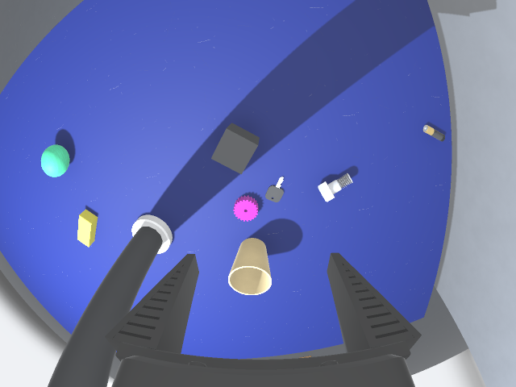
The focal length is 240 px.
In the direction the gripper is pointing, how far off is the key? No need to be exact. 29 cm
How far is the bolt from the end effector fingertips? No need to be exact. 30 cm
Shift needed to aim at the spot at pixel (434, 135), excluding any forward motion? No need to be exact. 31 cm right; 3 cm up
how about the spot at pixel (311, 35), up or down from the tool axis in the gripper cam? Up
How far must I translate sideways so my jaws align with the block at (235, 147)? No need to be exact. 4 cm left
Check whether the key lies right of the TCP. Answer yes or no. Yes
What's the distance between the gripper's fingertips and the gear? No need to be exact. 31 cm
